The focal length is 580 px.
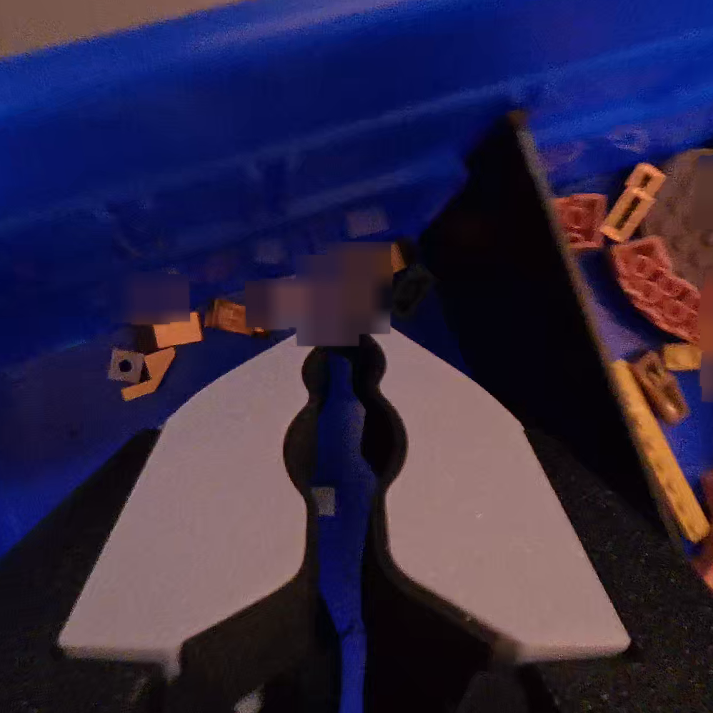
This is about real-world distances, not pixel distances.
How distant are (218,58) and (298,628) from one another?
68mm

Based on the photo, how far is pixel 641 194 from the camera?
7.07 inches

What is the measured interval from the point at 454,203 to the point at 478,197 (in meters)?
0.01

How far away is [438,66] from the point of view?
84 mm

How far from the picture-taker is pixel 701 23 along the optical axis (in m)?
0.10

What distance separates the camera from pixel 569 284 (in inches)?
4.07

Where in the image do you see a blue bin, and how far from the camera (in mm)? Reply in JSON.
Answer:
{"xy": [36, 168], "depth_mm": 72}

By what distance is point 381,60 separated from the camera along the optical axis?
0.253 feet

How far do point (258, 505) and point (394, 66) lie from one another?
0.06 m

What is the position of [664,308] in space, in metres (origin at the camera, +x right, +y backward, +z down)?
(0.095, -0.179, -0.014)

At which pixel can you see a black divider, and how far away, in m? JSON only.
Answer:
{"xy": [504, 280], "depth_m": 0.128}

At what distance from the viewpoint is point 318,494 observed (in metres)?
0.16

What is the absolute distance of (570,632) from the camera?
0.209ft

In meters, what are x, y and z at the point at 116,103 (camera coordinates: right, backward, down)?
(-0.027, -0.066, -0.028)

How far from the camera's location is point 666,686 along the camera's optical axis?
0.06 meters
